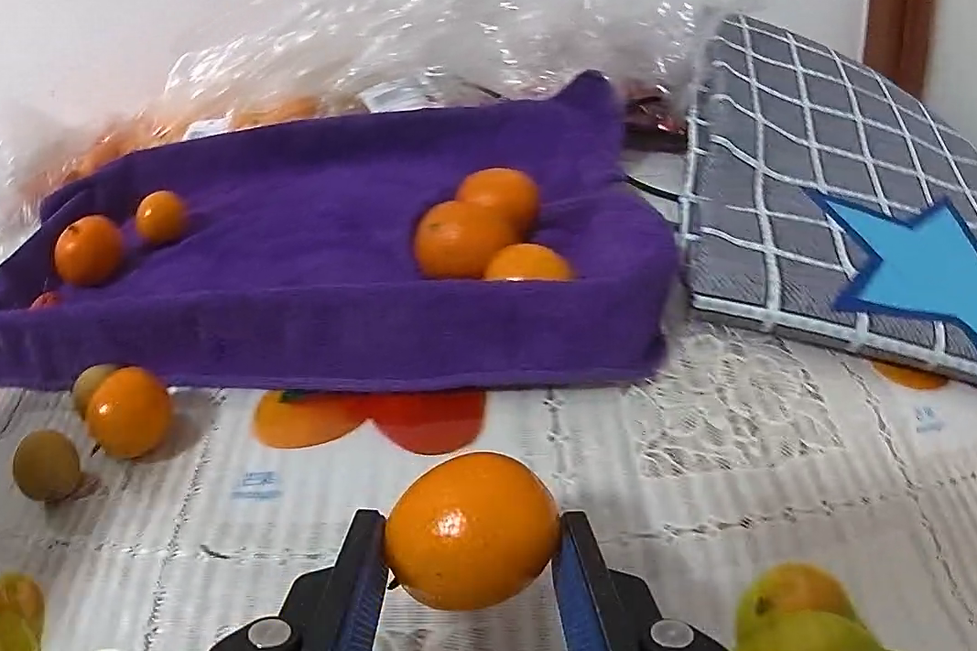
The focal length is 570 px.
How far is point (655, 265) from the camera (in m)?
0.185
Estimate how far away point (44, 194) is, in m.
0.350
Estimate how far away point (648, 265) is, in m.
0.184
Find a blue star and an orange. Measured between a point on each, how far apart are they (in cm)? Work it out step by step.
Blue star: pixel (928, 266), depth ≈ 20.3 cm
Orange: pixel (476, 527), depth ≈ 10.1 cm
Offset across the image ≈ 23.7 cm
Depth offset = 20.3 − 10.1 = 10.2 cm
Distance = √(offset across the image² + depth offset²) = √(23.7² + 10.2²) = 25.8 cm
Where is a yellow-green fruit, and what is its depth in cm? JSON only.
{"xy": [44, 465], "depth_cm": 15.7}
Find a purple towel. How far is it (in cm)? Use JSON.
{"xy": [339, 192], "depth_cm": 31.8}
